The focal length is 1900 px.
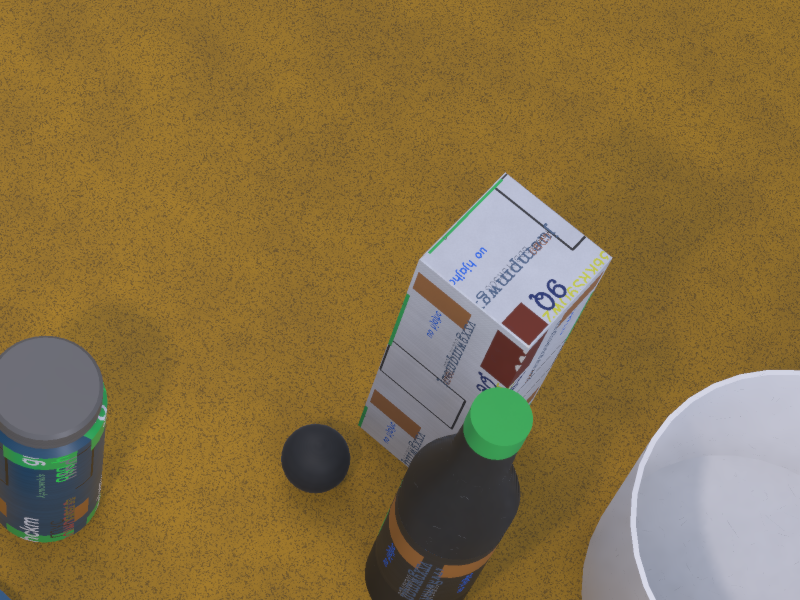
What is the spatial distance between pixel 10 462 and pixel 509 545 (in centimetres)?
30.5

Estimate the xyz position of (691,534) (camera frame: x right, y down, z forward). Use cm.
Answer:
(17.3, 13.9, 112.9)

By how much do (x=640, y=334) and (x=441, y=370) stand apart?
222 mm

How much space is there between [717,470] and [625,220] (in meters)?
0.18

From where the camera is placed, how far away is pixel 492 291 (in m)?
0.94

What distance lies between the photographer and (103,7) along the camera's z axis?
1.23 metres

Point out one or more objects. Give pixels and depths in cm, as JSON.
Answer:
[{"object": "jar", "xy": [50, 438], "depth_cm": 93.6}, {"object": "bottle", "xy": [452, 505], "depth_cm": 94.0}]

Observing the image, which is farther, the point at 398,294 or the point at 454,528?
the point at 398,294

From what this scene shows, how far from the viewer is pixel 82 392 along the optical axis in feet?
3.11

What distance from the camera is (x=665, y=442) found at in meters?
1.09

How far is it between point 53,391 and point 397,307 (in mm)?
284

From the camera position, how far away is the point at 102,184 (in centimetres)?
117.4

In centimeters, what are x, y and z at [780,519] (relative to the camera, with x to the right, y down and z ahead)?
(22.9, 13.2, 114.3)

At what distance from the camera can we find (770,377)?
1.06m

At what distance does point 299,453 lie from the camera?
1.08 m

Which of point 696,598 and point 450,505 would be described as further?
point 696,598

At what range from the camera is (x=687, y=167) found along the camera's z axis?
1.25 m

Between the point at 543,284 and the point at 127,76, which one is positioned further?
the point at 127,76
